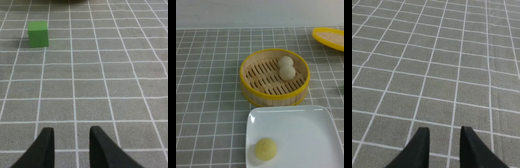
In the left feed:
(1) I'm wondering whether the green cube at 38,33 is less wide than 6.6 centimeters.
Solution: yes
